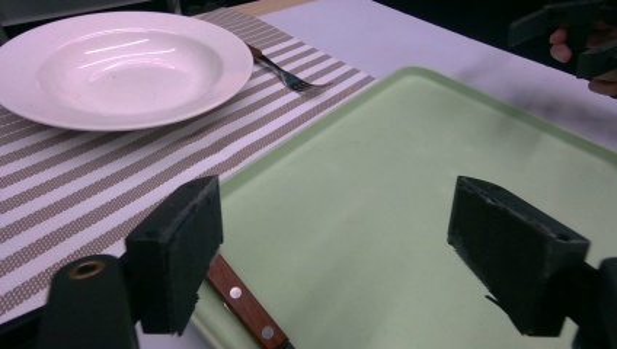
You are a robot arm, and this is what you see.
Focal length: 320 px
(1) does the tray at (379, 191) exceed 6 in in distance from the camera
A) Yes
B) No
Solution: A
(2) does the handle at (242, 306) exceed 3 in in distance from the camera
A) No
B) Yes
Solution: B
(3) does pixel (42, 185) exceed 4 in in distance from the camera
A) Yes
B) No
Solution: A
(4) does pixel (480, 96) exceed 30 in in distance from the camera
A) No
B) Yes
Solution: A
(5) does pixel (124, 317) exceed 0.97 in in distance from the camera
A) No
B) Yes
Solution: B
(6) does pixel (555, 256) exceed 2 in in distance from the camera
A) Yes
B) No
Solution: A
